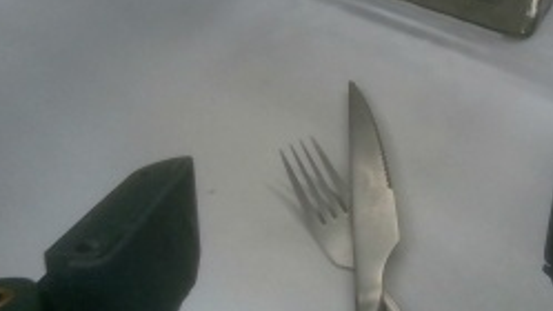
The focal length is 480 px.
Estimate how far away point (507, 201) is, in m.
0.219
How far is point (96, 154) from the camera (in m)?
0.271
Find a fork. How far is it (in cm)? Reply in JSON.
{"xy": [320, 196], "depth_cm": 23.5}
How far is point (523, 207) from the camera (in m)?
0.216
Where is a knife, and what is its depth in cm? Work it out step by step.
Pixel: (376, 234)
Opposite edges: (354, 250), (392, 249)
Span in the image = √((392 - 354)² + (250 - 249)²) = 38 px
Real span ≈ 1.6 cm
Distance from the camera = focal length · real span / span in the image = 480 · 1.6 / 38 = 20.2 cm
